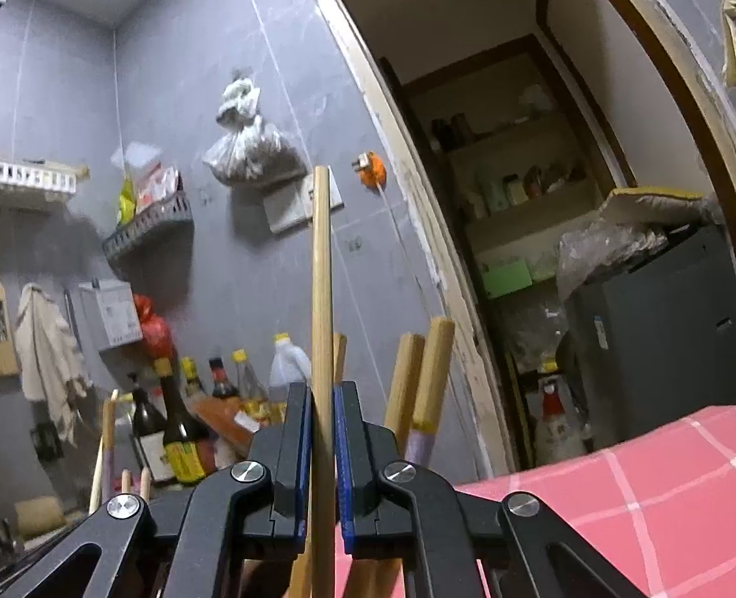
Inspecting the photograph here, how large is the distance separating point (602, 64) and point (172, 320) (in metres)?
1.810

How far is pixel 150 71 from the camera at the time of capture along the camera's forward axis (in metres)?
0.978

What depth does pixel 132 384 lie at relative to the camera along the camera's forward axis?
0.855m

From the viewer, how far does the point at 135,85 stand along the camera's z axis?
3.294 ft

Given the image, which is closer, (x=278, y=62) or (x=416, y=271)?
(x=416, y=271)

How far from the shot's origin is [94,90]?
0.944 metres

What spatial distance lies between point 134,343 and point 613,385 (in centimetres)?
135.4

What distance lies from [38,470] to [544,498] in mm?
865

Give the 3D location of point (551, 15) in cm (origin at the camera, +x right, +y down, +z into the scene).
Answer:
(92.3, -131.0, 139.7)

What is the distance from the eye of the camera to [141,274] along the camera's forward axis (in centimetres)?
98.3

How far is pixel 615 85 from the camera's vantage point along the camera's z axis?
1.206 m

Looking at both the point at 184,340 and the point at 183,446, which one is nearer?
the point at 183,446

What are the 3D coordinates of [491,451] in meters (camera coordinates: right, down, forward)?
(0.248, 0.296, 0.721)

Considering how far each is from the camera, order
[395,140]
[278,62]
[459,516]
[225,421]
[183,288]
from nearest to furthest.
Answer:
[459,516], [225,421], [395,140], [278,62], [183,288]

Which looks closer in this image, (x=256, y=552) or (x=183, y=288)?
(x=256, y=552)

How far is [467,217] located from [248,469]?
2.005 metres

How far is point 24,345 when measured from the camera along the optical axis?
58.5 cm

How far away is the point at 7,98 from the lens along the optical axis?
0.632m

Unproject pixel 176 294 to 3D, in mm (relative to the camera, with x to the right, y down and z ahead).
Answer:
(-489, -9, 943)

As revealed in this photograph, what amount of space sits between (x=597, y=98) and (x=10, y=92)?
2.220m

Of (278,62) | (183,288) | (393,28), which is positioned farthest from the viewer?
(393,28)

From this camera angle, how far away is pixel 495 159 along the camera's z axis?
191.9 centimetres

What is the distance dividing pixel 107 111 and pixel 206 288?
740 mm
